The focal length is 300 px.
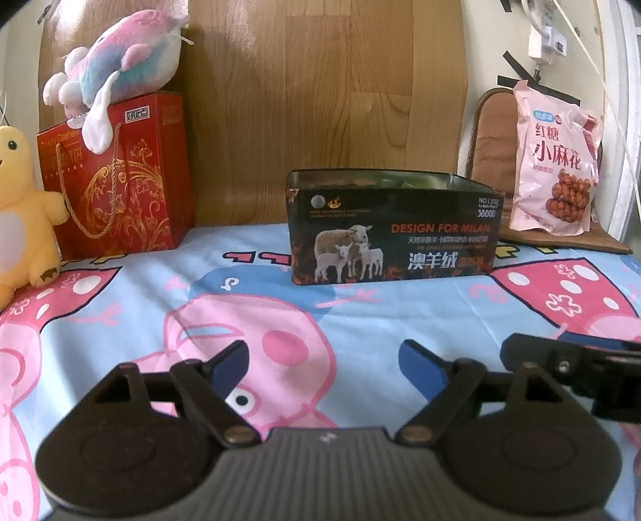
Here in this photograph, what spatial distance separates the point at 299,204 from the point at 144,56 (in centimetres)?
25.7

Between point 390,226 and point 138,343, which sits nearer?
point 138,343

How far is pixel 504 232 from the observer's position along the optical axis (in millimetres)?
375

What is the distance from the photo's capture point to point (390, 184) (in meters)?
0.343

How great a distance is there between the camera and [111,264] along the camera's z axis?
11.59 inches

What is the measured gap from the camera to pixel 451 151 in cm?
42.4

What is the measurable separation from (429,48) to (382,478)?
477 millimetres

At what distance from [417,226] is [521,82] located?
317mm

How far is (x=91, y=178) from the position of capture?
0.891ft

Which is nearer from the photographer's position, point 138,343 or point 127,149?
point 138,343

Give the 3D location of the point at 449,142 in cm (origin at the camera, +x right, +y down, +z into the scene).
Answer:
(19.3, -21.0, 41.4)

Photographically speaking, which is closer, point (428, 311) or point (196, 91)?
point (428, 311)

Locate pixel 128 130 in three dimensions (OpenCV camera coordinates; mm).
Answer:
(-232, -168, 259)

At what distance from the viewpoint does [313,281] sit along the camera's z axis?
26.1 cm

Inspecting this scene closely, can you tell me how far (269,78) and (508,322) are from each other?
41.1 centimetres

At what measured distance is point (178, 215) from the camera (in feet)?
1.158

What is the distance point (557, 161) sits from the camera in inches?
12.79
